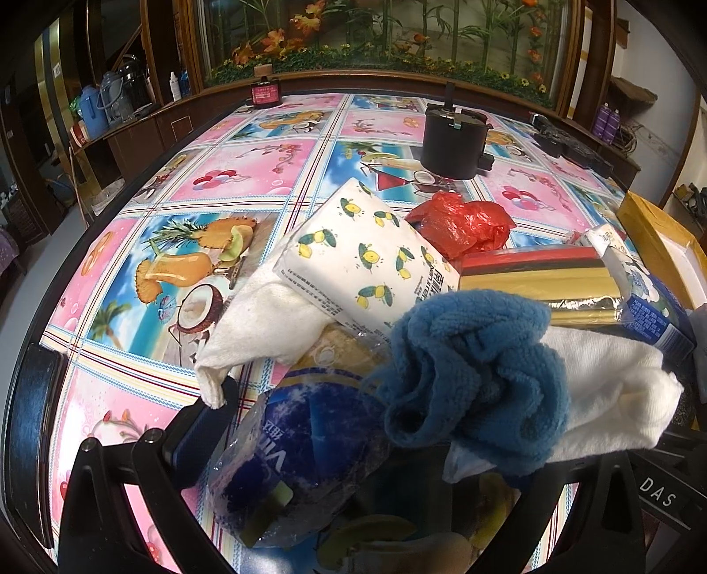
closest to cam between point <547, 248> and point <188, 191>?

point <547, 248>

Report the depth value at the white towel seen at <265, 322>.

9.6 cm

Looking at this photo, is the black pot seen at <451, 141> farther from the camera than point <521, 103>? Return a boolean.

false

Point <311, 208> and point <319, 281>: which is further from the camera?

point <311, 208>

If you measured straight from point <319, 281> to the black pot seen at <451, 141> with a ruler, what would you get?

19.1 cm

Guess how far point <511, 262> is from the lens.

11.8 cm

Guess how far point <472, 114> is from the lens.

20.2 cm

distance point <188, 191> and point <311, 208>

13.3 cm

